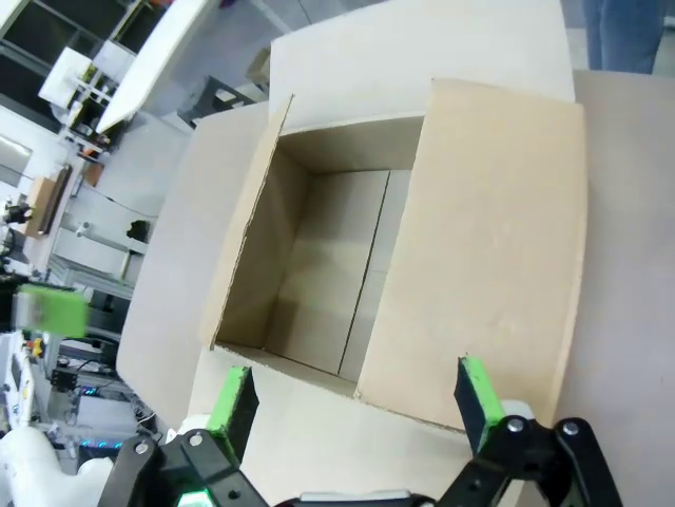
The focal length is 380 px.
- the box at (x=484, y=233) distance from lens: 23.2 cm.
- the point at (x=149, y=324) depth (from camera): 66.4 cm.
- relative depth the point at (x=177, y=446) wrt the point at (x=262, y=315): -37.4 cm.
